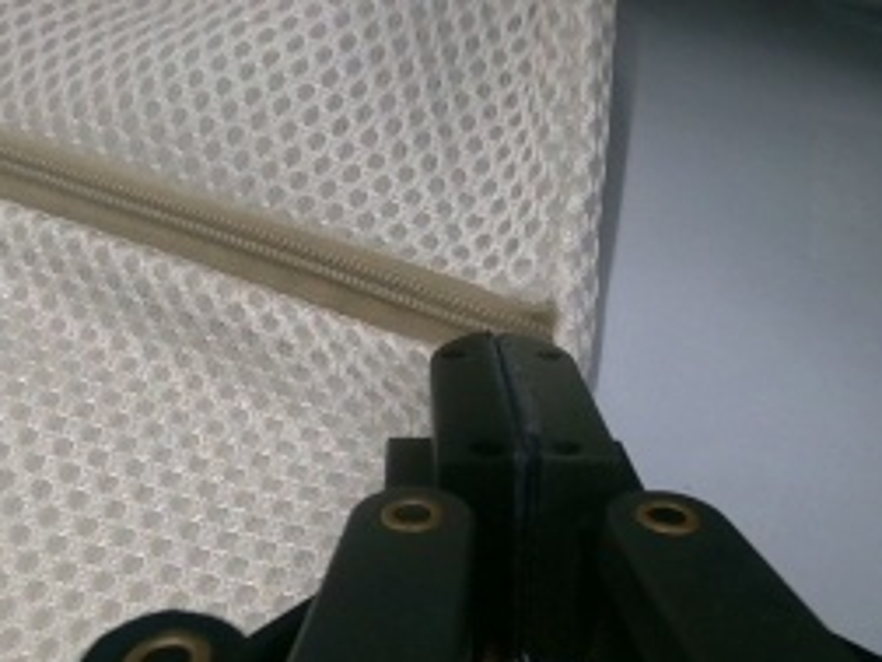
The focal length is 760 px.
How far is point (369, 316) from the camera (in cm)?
12.3
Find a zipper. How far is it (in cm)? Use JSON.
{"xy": [313, 271], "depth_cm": 12.9}
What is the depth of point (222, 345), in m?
0.129
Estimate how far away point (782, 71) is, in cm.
15.8
